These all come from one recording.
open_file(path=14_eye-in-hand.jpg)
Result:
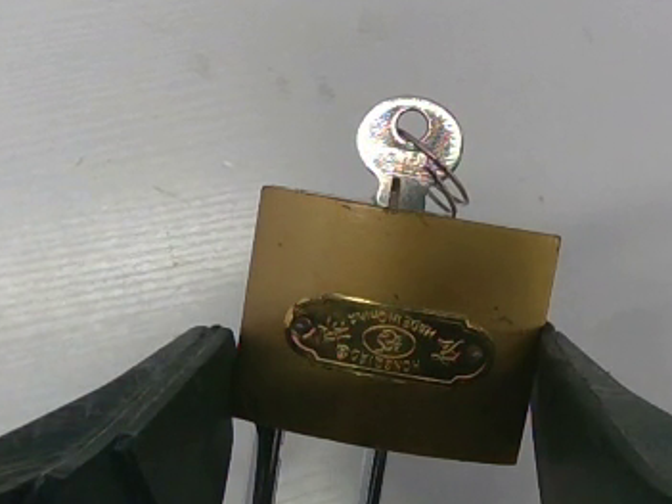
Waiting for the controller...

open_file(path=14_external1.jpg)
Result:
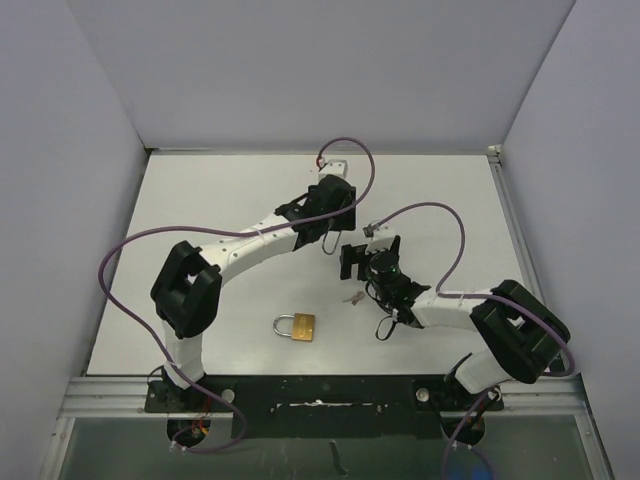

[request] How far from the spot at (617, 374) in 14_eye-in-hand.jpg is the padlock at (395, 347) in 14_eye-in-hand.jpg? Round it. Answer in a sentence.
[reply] The Euclidean distance from the padlock at (395, 347) in 14_eye-in-hand.jpg to the spot at (617, 374) in 14_eye-in-hand.jpg measures 19 cm.
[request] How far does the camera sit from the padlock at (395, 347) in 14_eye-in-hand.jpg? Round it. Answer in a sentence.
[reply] In camera coordinates, the padlock at (395, 347) in 14_eye-in-hand.jpg has a depth of 13 cm.
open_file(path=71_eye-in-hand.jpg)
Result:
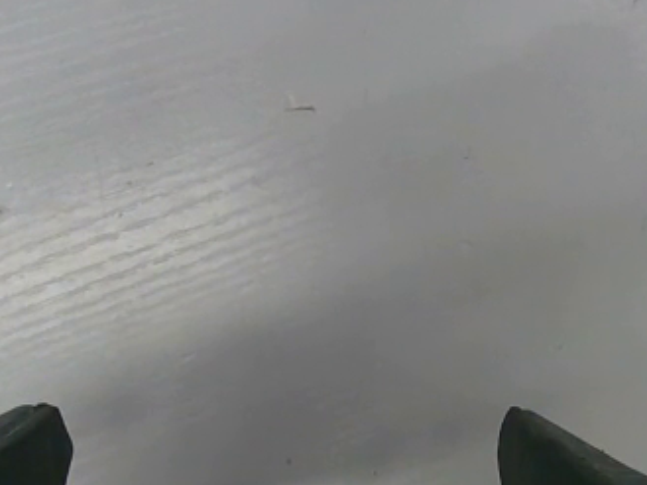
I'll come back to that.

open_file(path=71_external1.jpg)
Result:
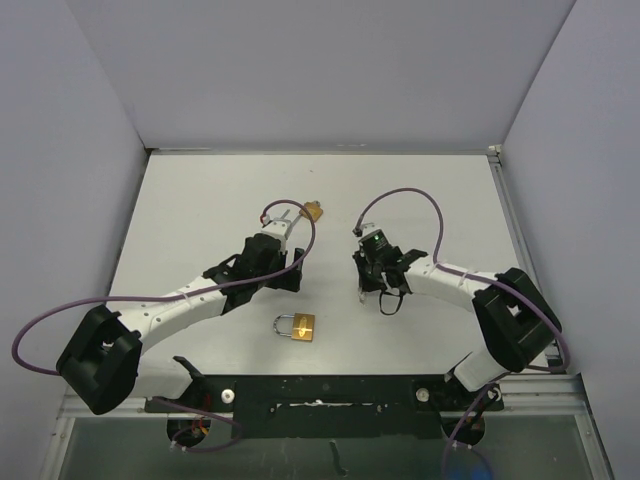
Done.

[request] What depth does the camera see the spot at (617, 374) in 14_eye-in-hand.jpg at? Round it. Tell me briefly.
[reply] The depth of the spot at (617, 374) in 14_eye-in-hand.jpg is 30 cm.
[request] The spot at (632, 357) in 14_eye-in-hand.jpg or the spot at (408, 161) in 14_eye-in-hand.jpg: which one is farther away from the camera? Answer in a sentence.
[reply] Of the spot at (632, 357) in 14_eye-in-hand.jpg and the spot at (408, 161) in 14_eye-in-hand.jpg, the one with the larger depth is the spot at (632, 357) in 14_eye-in-hand.jpg.
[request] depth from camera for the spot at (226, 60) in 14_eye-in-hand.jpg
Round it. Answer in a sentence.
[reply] The distance from the camera to the spot at (226, 60) in 14_eye-in-hand.jpg is 28 cm.
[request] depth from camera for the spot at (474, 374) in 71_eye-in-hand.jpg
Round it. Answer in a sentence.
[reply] The estimated depth of the spot at (474, 374) in 71_eye-in-hand.jpg from the camera is 23 cm.
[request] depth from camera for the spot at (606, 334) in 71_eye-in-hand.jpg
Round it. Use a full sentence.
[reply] The distance between the camera and the spot at (606, 334) in 71_eye-in-hand.jpg comes out to 24 cm.
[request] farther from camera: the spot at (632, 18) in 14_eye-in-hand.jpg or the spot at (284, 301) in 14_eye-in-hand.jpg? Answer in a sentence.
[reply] Between the spot at (632, 18) in 14_eye-in-hand.jpg and the spot at (284, 301) in 14_eye-in-hand.jpg, the object deeper in the scene is the spot at (632, 18) in 14_eye-in-hand.jpg.
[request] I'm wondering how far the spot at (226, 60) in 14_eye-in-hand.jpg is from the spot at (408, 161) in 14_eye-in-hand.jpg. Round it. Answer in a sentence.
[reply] The estimated distance from the spot at (226, 60) in 14_eye-in-hand.jpg to the spot at (408, 161) in 14_eye-in-hand.jpg is 16 cm.
